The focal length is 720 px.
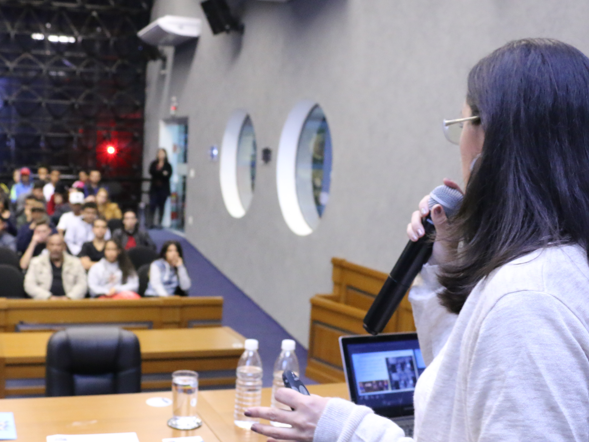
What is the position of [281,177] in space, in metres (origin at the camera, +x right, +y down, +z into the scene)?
(-0.15, -0.51, 8.56)

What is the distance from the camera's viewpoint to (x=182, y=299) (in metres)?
6.12

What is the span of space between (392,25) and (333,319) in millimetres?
2619

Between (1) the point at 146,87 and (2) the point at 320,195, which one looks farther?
(1) the point at 146,87

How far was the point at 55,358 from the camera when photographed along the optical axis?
3.47 metres

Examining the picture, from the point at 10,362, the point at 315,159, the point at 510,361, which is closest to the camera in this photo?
the point at 510,361

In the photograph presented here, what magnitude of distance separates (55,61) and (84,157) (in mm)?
2225

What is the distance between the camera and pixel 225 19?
32.8 feet

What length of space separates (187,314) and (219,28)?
5185mm

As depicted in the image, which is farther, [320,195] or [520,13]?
[320,195]

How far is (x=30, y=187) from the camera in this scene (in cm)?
1291

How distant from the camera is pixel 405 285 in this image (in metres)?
1.61

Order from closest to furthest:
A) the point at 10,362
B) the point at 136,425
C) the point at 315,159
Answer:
the point at 136,425, the point at 10,362, the point at 315,159

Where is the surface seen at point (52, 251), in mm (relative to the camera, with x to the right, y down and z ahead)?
(-2324, 294, 6808)

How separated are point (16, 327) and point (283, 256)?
3595 millimetres

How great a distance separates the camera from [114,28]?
16.4 meters

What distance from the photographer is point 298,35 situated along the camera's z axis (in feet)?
27.0

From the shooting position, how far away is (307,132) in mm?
8520

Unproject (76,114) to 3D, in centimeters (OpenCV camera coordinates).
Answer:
(-498, -244, 1633)

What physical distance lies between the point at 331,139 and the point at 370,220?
122cm

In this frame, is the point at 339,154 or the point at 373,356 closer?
the point at 373,356

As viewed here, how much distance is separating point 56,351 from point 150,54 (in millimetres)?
12700

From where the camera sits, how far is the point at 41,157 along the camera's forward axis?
16050mm
